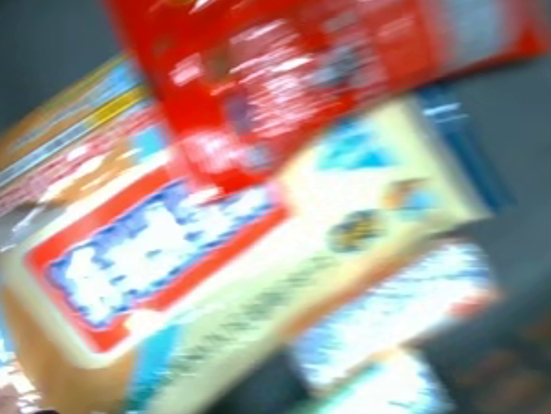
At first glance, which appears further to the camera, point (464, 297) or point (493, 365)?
point (493, 365)

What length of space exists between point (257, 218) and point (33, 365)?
0.089m

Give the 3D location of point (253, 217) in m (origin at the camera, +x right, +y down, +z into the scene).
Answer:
(-0.007, 0.004, 0.218)

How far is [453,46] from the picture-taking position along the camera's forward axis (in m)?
0.220

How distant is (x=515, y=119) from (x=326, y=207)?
0.106m

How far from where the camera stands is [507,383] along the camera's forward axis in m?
0.222

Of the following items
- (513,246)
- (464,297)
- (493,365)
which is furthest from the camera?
(513,246)

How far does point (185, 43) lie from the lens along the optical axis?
8.44 inches

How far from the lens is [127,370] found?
0.214 meters

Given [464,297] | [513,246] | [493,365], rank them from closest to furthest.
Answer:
1. [464,297]
2. [493,365]
3. [513,246]

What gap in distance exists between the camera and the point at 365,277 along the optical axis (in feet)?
0.735

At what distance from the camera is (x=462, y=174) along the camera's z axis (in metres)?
0.253

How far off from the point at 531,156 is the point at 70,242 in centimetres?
19.6

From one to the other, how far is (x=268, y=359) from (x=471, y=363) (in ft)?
0.287

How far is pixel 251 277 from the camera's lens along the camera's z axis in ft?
0.719

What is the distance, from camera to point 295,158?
0.219 m

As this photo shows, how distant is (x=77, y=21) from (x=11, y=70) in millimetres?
31

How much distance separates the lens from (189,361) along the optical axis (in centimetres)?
21.8

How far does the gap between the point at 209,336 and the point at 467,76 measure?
0.154 metres

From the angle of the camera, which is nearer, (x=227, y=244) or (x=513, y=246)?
(x=227, y=244)

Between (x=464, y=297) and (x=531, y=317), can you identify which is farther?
(x=531, y=317)

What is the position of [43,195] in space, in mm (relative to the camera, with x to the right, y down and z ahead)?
(-77, -4, 216)

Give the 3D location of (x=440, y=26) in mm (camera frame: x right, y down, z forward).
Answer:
(61, -67, 216)
